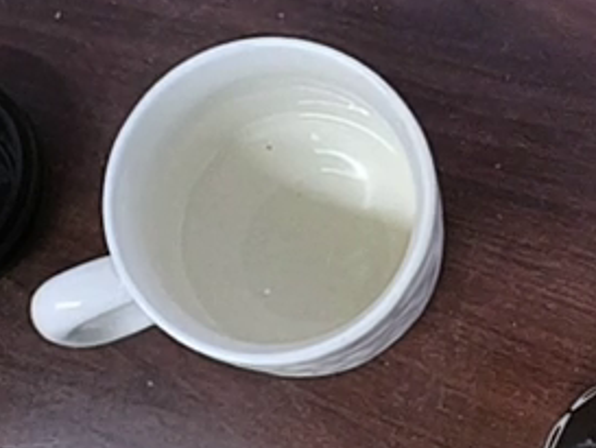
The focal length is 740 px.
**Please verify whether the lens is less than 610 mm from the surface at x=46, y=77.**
yes

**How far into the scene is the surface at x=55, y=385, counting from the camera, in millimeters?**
282

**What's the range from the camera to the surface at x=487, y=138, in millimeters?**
274

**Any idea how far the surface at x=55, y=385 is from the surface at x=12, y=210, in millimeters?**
73

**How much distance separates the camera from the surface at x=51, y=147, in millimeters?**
299

